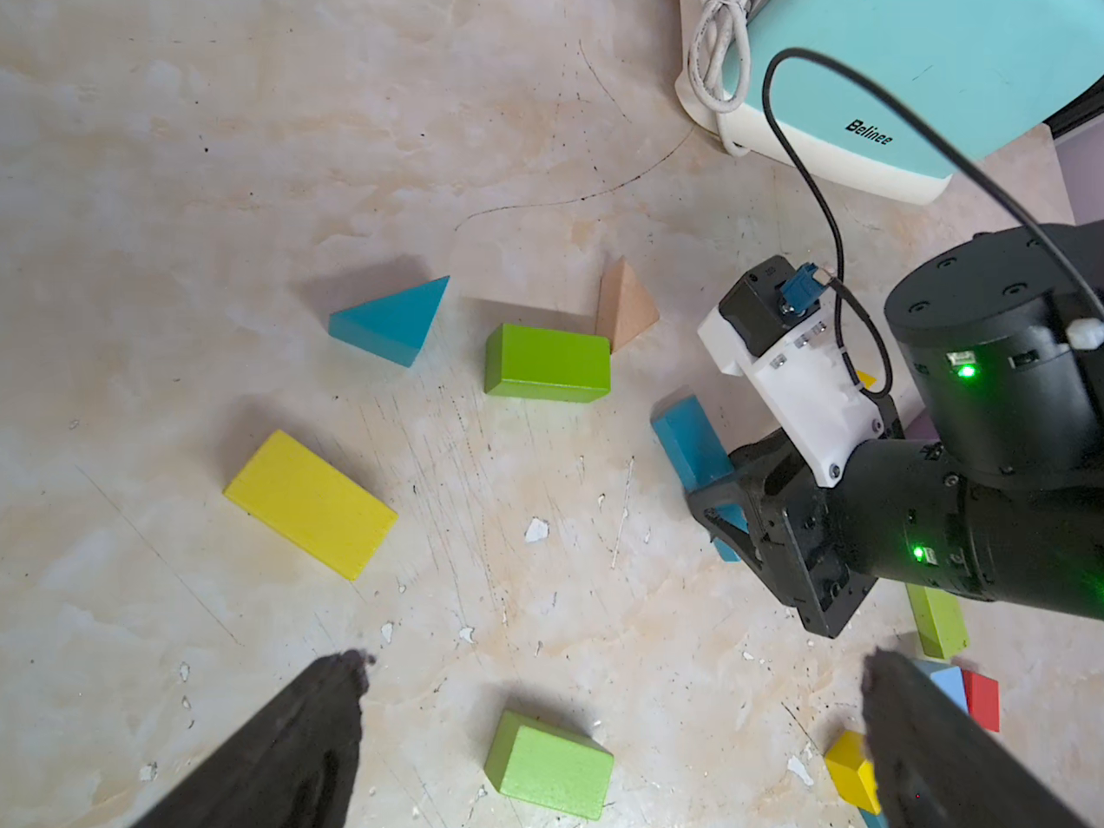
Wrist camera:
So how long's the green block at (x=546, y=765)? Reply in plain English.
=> At full length, the green block at (x=546, y=765) measures close to 5.4cm.
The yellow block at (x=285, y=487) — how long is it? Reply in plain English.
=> Tip to tip, the yellow block at (x=285, y=487) measures about 5.9cm.
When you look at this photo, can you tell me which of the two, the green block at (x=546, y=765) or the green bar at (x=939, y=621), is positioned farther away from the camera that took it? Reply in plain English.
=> From the camera's viewpoint, the farther of the green block at (x=546, y=765) and the green bar at (x=939, y=621) is the green bar.
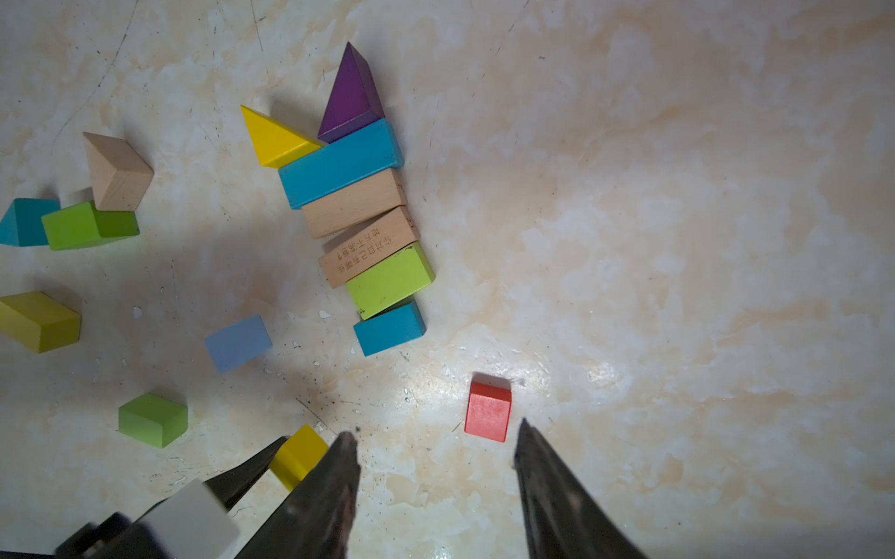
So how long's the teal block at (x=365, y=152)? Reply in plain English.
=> At full length, the teal block at (x=365, y=152) measures close to 9.3cm.
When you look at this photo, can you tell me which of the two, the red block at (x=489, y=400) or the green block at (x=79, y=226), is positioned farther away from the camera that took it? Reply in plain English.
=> From the camera's viewpoint, the farther of the red block at (x=489, y=400) and the green block at (x=79, y=226) is the green block.
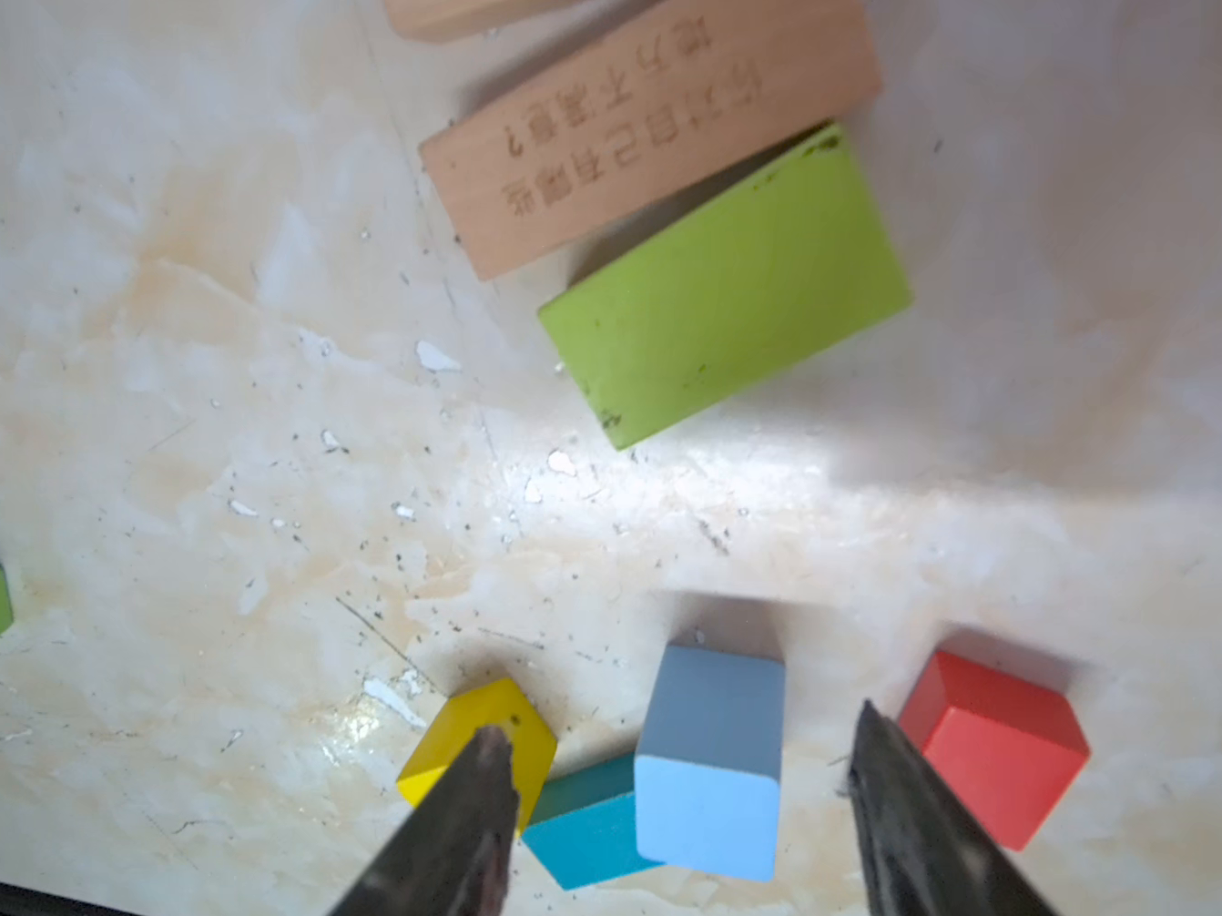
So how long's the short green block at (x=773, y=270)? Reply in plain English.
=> At full length, the short green block at (x=773, y=270) measures close to 6.1cm.
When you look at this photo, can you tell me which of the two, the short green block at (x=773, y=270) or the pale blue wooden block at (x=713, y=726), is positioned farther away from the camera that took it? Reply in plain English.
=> From the camera's viewpoint, the farther of the short green block at (x=773, y=270) and the pale blue wooden block at (x=713, y=726) is the pale blue wooden block.
